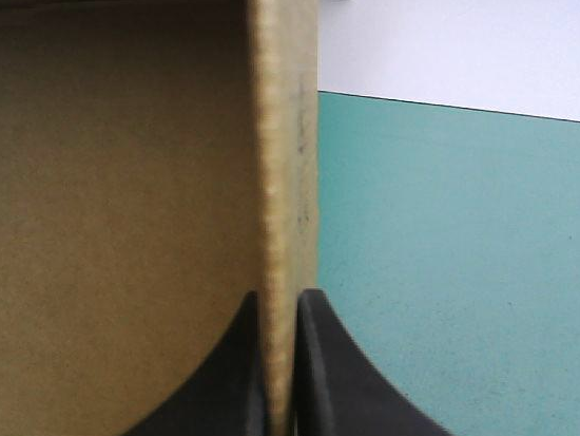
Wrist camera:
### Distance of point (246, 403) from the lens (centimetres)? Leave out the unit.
8

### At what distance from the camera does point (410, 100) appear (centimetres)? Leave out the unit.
57

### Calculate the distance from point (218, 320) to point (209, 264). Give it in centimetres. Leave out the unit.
2

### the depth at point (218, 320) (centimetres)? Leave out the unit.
20

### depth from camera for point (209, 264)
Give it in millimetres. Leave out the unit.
194

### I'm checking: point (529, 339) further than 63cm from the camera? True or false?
false

